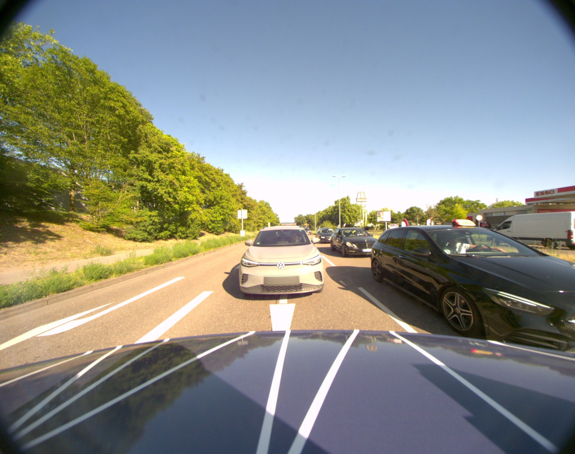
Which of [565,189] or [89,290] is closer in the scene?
[89,290]

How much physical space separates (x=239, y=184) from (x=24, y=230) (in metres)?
36.5

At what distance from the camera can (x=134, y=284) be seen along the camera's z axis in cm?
669

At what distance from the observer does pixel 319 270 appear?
4273 mm

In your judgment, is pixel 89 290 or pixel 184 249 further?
pixel 184 249

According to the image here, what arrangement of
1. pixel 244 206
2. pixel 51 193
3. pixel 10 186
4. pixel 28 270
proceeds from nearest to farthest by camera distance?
pixel 28 270 → pixel 10 186 → pixel 51 193 → pixel 244 206

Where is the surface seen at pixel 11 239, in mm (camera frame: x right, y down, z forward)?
(-12338, 449, 8996)

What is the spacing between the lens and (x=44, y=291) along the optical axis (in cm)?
464

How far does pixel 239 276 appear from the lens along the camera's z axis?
4165 mm

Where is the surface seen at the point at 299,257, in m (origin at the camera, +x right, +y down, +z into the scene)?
(0.24, 0.62, 4.49)

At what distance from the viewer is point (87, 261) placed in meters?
9.44

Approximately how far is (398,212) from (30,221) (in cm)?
7393

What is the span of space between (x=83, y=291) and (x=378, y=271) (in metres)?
7.90

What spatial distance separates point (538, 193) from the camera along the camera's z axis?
92.2 ft

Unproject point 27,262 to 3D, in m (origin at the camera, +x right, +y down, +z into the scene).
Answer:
(-10.32, 1.31, 8.00)

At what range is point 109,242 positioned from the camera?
1279 cm

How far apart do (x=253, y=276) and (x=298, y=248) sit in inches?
62.7

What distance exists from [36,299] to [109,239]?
10837 millimetres

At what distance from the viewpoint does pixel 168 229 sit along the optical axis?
56.4ft

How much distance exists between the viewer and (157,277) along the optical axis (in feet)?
25.1

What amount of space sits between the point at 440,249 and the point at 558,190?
126 feet

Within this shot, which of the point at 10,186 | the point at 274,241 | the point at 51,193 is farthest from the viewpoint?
the point at 51,193

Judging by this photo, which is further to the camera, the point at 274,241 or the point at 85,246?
the point at 85,246
